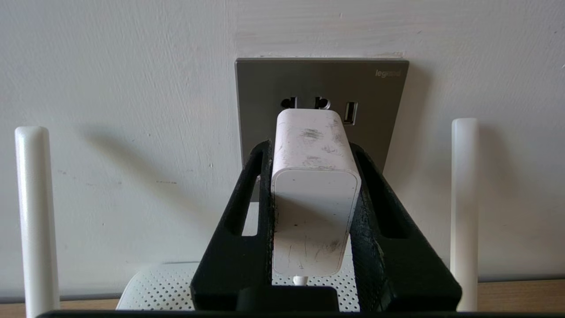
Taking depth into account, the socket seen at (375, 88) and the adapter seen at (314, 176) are 3 in apart.
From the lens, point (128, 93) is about 6 in away.
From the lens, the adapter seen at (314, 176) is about 4 in away.
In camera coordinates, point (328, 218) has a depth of 4 in.
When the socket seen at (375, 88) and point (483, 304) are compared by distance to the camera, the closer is the socket seen at (375, 88).
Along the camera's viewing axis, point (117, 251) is 8 in out.
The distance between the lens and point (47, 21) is 5 in.
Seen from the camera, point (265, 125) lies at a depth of 6 in.
